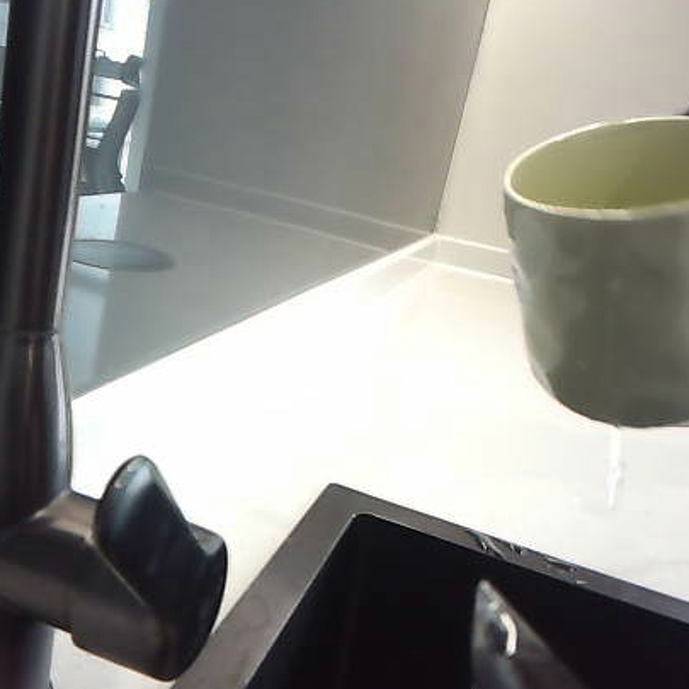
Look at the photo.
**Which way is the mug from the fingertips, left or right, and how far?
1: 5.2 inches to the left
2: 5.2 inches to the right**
2

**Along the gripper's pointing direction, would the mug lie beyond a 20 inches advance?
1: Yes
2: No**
2

